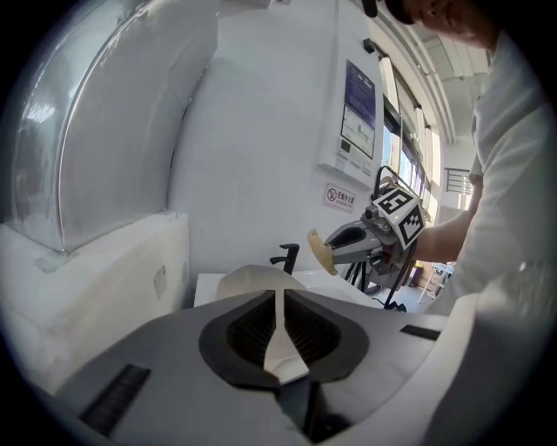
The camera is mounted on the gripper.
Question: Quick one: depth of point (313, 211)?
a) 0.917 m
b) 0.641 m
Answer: b) 0.641 m

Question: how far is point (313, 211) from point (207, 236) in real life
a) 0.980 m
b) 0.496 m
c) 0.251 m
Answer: b) 0.496 m

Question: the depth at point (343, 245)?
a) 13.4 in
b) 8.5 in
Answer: b) 8.5 in

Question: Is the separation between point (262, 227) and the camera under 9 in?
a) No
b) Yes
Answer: a) No

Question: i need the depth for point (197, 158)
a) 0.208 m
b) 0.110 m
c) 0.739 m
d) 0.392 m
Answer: d) 0.392 m

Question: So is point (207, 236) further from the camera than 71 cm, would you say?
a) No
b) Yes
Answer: a) No

